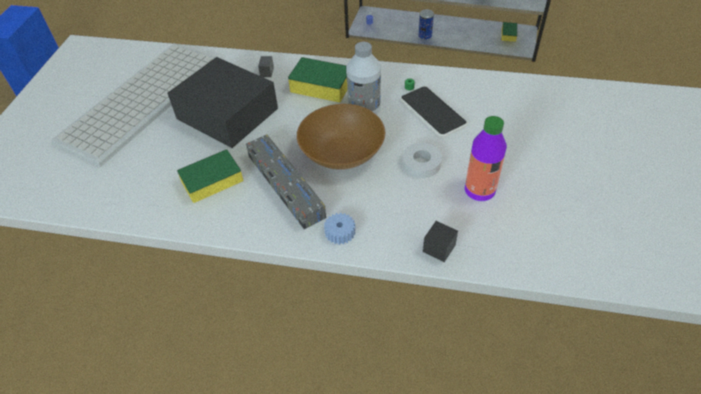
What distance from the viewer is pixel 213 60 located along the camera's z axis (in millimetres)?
1143

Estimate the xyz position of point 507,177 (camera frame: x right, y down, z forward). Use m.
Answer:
(0.278, -0.035, 1.004)

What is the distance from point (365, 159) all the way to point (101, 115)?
0.550 m

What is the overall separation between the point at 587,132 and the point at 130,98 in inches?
35.70

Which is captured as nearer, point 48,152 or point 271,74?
point 48,152

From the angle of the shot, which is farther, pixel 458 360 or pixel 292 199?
pixel 458 360

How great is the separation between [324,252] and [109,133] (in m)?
0.504

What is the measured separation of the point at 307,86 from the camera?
1.144 meters

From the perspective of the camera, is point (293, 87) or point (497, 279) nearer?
point (497, 279)

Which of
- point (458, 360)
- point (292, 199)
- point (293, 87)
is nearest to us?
point (292, 199)

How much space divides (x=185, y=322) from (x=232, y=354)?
193 millimetres

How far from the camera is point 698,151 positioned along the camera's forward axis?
40.48 inches

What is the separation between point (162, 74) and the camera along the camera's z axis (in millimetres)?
1204

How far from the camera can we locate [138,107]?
1137 millimetres

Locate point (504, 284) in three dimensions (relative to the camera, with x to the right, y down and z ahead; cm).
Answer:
(23.4, 13.3, 86.3)

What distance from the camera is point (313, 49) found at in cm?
264.4

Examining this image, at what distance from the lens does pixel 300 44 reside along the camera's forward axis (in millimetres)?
2671

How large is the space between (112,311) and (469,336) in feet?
3.638

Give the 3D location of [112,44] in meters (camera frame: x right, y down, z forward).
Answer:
(-0.553, -0.355, 1.314)

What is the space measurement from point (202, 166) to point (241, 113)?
12.8 cm

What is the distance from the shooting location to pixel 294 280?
6.003 feet

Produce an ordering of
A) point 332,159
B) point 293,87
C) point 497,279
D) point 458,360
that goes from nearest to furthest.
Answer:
point 497,279, point 332,159, point 293,87, point 458,360

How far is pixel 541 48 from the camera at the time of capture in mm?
2586
